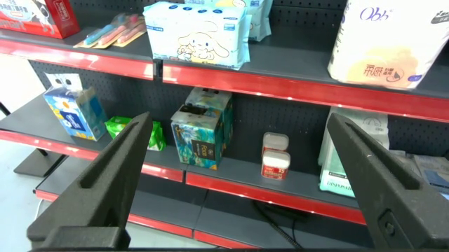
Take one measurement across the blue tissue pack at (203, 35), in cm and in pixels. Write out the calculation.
True size ~ 20.5 cm
Endpoints: (147, 31), (247, 39)
Size in the image = sqrt((247 - 147)**2 + (39 - 31)**2) = 100 px
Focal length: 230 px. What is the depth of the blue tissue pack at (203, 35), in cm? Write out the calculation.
Depth = focal length * true size / size in the image = 230 * 20.5 / 100 = 47.1 cm
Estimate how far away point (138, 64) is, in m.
0.513
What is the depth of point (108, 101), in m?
1.009
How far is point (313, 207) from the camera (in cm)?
69.8
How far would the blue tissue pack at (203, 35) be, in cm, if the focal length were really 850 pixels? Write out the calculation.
Depth = focal length * true size / size in the image = 850 * 20.5 / 100 = 174.2 cm
